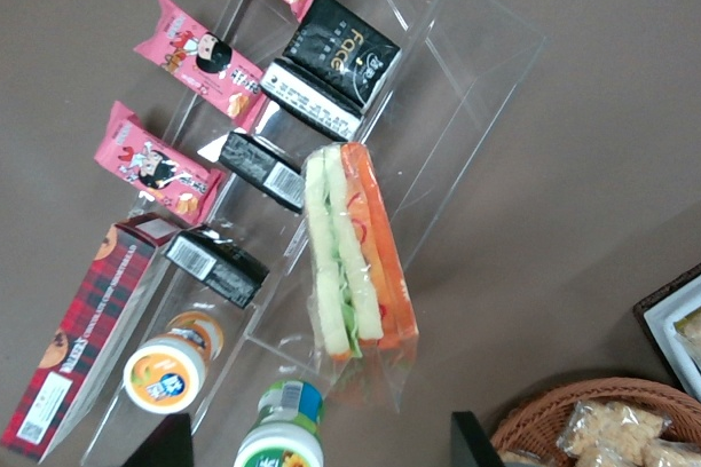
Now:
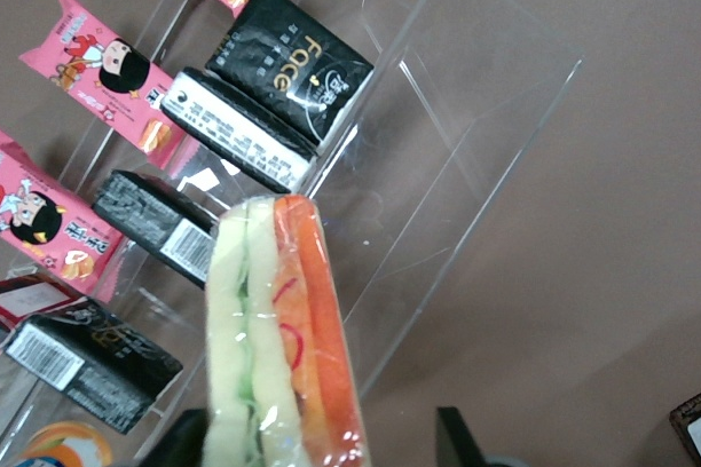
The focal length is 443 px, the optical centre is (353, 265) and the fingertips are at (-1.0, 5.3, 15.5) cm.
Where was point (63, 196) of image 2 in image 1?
[174, 152]
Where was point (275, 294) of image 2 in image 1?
[348, 202]
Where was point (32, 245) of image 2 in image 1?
[154, 189]
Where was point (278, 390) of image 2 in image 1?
[354, 254]
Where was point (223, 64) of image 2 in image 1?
[296, 53]
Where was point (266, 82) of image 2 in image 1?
[325, 64]
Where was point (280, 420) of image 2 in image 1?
[356, 268]
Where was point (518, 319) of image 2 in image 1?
[509, 237]
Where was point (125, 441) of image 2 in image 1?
[241, 316]
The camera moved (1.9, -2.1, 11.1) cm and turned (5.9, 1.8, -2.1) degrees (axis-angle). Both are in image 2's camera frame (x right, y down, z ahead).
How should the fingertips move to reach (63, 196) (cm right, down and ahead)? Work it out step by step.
Same point in image 1: (174, 152)
Lens distortion: small
Corrected for the turn = (174, 152) rotated by (-5.9, -1.8, 2.1) degrees = (165, 192)
Disparity in x = 165 - 63 = 102 px
Pixels from centre = 165 - 353 = -188 px
Depth = (focal length * move right - pixels from centre * move ahead) / disparity = (443 * 1.9 - (-188) * 11.1) / 102 = (841.7 - (-2086.8)) / 102 = 2928.5 / 102 = 28.7 cm
Right of the camera ≈ -19.0 cm
Down from the camera ≈ -4.5 cm
Offset = (right, down, depth) - fingertips = (-19.0, -4.5, 28.7) - (-1.0, 5.3, 15.5) = (-18.0, -9.8, 13.2) cm
Between the fingers? no
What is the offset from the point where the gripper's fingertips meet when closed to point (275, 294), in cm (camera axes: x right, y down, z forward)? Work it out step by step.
Same point in image 1: (348, 202)
Lens distortion: small
Corrected for the turn = (348, 202) rotated by (-5.9, -1.8, 2.1) degrees = (336, 248)
Disparity in x = 336 - 275 = 61 px
Pixels from centre = 336 - 353 = -17 px
Depth = (focal length * move right - pixels from centre * move ahead) / disparity = (443 * 1.9 - (-17) * 11.1) / 61 = (841.7 - (-188.7)) / 61 = 1030.4 / 61 = 16.9 cm
Right of the camera = (x - centre x) * depth / focal length = (275 - 353) * 16.9 / 443 = -3.0 cm
Down from the camera = (y - centre y) * depth / focal length = (294 - 265) * 16.9 / 443 = 1.1 cm
Offset = (right, down, depth) - fingertips = (-3.0, 1.1, 16.9) - (-1.0, 5.3, 15.5) = (-2.0, -4.2, 1.4) cm
Between the fingers? no
